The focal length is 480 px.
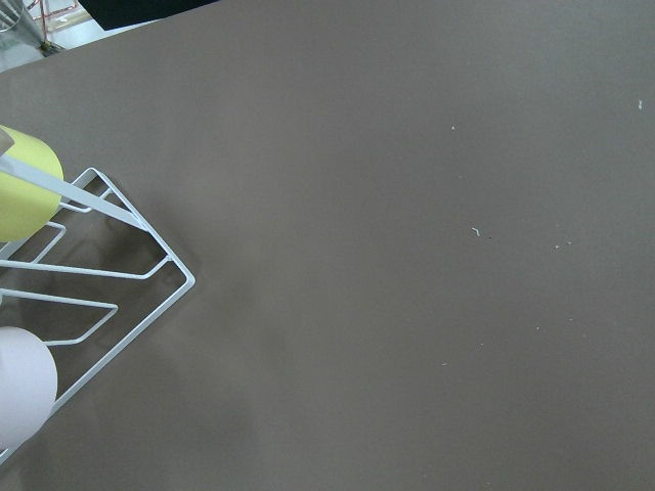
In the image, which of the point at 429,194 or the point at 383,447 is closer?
the point at 383,447

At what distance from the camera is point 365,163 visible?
1.267 feet

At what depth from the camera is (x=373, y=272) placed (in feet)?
1.215

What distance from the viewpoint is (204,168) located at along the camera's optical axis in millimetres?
399

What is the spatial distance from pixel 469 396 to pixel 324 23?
1.075 feet

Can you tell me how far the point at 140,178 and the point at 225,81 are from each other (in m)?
0.111

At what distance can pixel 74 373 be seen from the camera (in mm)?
379

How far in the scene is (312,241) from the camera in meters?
0.379

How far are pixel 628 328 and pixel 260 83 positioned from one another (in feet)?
1.138

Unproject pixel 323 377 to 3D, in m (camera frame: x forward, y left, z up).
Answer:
(0.360, 0.003, -0.098)

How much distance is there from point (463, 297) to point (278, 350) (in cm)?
14.6

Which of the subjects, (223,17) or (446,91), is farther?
(223,17)

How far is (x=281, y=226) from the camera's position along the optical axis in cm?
38.4

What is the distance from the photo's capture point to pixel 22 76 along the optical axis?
432 mm

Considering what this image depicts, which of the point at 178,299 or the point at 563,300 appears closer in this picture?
the point at 563,300

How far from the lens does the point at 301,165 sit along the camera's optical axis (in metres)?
0.391

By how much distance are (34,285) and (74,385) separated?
0.092 metres

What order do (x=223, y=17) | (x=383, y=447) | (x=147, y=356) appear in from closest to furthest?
(x=383, y=447) < (x=147, y=356) < (x=223, y=17)

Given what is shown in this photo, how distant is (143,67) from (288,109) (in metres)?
0.139

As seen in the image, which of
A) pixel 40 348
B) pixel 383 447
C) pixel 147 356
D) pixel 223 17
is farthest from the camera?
pixel 223 17

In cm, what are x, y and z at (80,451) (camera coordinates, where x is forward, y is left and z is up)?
(36.9, 19.2, -15.8)

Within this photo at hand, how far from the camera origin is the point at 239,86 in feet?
1.342

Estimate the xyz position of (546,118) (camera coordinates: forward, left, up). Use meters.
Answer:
(0.378, -0.173, 0.104)
